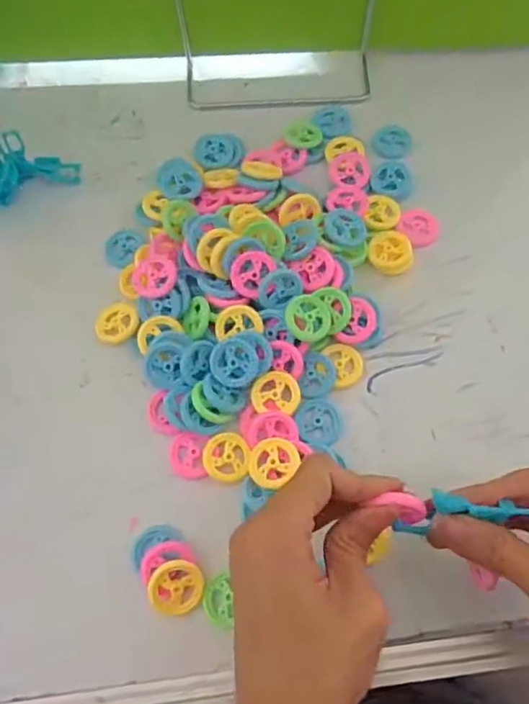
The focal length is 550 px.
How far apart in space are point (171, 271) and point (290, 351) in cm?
9.4

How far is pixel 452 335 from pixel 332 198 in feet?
0.421

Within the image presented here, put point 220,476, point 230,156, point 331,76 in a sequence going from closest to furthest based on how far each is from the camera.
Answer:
point 220,476 < point 230,156 < point 331,76

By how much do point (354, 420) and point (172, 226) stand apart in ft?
0.585

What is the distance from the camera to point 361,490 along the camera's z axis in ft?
0.767

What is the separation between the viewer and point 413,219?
39.0cm

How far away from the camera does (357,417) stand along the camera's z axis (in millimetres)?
341

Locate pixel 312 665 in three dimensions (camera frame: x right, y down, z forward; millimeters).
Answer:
(18, 121, 210)

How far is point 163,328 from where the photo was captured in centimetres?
35.2

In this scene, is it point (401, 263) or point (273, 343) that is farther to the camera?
point (401, 263)

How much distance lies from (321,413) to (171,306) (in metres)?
0.120

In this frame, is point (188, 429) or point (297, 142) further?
point (297, 142)

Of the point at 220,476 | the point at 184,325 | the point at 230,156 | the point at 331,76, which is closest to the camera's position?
the point at 220,476

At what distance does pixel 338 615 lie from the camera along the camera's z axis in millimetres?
215

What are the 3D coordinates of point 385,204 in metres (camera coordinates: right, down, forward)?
(0.087, -0.106, 0.391)

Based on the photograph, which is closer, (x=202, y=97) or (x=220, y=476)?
(x=220, y=476)

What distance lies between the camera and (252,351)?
333 millimetres

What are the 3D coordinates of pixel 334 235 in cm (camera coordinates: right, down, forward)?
(4.7, -7.8, 36.8)

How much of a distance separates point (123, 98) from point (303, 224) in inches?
7.90

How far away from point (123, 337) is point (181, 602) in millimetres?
165

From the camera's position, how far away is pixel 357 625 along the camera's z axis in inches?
8.48

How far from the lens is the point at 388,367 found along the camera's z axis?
35.5 centimetres

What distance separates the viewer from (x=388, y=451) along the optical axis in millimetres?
335
